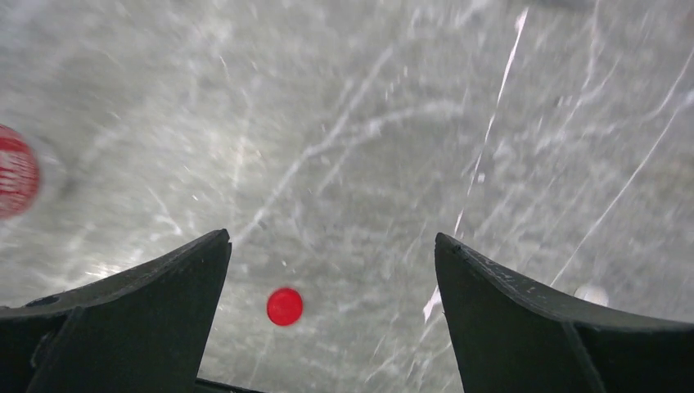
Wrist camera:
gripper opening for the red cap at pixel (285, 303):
3.1 centimetres.
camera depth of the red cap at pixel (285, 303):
31.1 centimetres.
